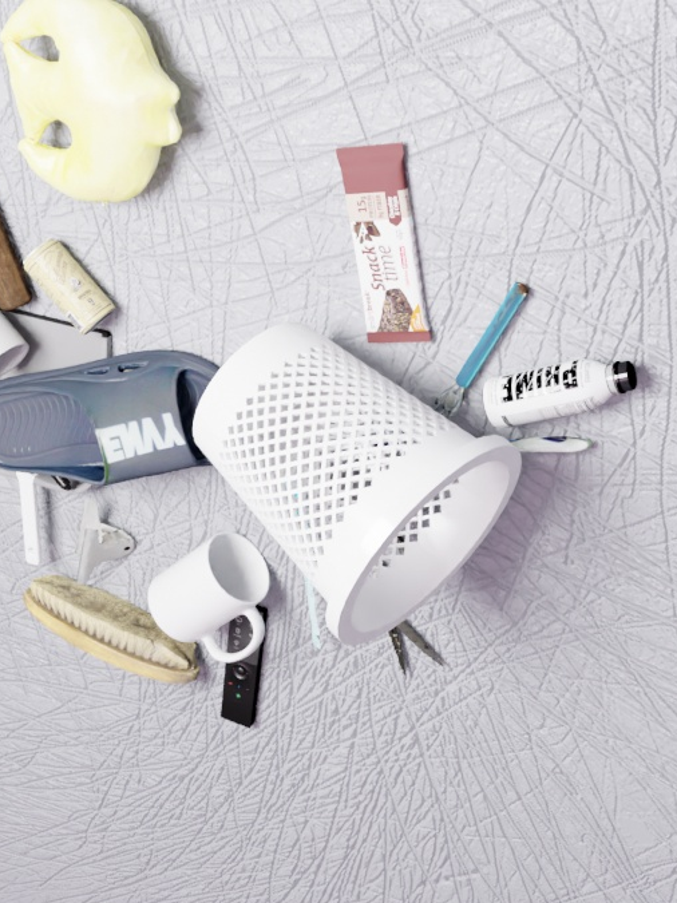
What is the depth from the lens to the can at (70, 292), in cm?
106.7
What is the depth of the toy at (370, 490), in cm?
105.6
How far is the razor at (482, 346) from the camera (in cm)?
96.6
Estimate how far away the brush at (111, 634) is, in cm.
123.0
